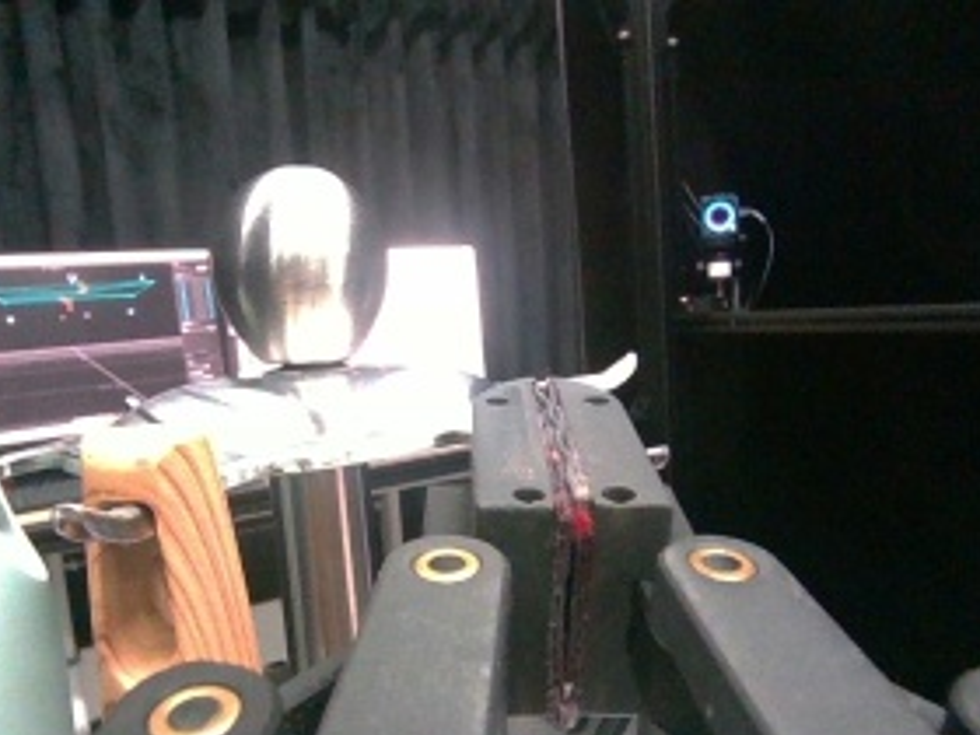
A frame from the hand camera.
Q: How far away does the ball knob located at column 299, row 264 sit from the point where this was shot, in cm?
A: 12.8 centimetres
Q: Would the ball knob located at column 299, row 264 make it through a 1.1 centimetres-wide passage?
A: nope
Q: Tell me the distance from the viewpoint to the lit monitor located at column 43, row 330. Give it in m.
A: 1.417 metres
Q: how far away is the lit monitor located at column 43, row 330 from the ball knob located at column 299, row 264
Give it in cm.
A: 150.8 centimetres
